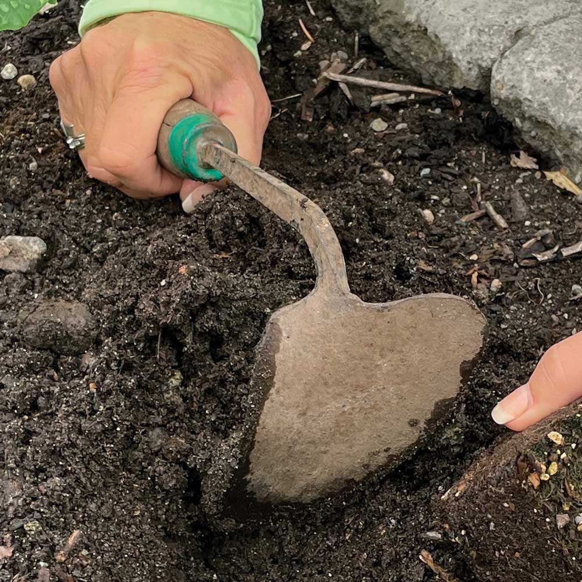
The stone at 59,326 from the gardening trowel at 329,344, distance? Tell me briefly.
Around 13.1 centimeters.

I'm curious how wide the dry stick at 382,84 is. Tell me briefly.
Best guess: 0.4 centimeters.

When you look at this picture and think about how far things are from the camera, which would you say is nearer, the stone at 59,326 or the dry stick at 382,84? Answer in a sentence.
That would be the stone.

